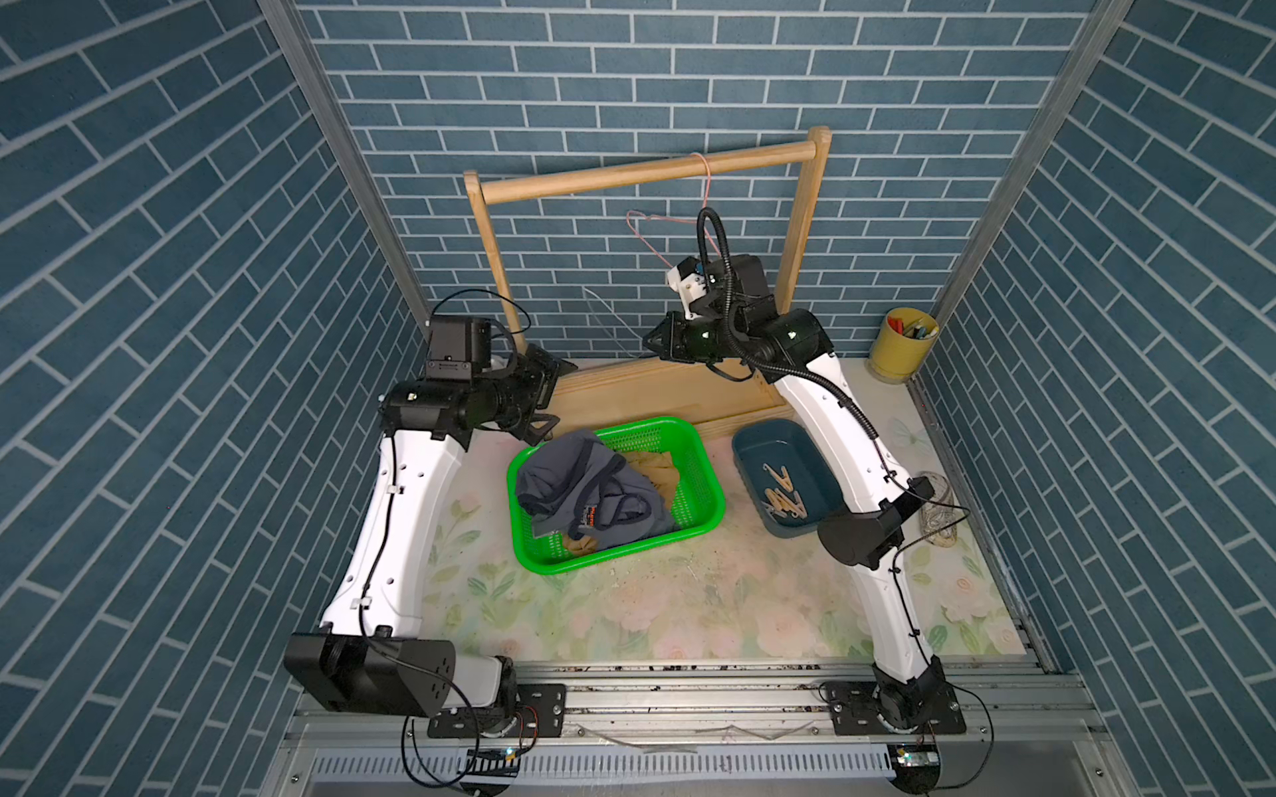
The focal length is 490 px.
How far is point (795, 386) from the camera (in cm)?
54.1
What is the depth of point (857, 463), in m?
0.54
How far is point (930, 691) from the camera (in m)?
0.66
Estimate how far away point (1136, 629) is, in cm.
68.6
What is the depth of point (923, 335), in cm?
111.8
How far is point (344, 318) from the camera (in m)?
0.87
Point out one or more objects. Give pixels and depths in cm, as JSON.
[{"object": "pink clothespin in bin", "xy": [801, 509], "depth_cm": 95.8}, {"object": "yellow pen cup", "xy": [904, 339], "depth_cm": 111.3}]
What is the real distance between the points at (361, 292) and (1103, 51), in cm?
129.3
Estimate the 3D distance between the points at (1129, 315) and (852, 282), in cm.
48.4
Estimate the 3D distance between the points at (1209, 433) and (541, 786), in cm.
98.5
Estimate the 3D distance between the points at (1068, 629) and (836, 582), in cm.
36.6
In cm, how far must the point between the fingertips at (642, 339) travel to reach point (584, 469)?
26.3
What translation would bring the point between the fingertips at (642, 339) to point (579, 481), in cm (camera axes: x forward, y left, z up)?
8.3, 11.2, -23.1
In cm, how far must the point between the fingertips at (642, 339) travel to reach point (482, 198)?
29.1
